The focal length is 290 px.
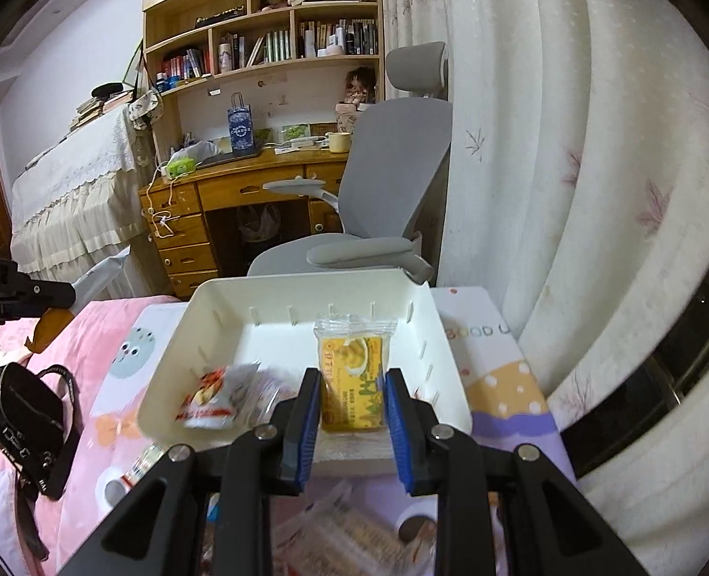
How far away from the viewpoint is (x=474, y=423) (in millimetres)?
289

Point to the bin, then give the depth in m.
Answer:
(209, 302), 0.387 m

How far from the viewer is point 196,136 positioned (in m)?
1.382

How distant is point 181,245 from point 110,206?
445 millimetres

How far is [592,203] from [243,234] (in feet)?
5.303

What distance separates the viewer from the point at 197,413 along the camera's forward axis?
259 mm

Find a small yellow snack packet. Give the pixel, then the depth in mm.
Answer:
(352, 378), 112 mm

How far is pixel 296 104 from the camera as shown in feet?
4.454

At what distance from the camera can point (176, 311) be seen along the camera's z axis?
0.468 meters

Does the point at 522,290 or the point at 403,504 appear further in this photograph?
the point at 522,290

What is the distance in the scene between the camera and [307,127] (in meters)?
1.441

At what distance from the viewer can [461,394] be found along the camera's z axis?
229mm

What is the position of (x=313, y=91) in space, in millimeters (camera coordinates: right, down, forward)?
(-220, -1078, 1313)

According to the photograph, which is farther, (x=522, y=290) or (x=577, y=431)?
(x=522, y=290)

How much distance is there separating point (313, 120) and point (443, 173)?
44.58 inches

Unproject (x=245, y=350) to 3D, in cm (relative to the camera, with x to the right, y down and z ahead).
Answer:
(-15.6, 8.8, 38.8)

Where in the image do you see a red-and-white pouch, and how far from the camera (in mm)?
[209, 397], 264 mm

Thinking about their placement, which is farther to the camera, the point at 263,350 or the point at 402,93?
the point at 402,93

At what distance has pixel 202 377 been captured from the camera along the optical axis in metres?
0.311

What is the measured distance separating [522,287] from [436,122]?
46.2 cm
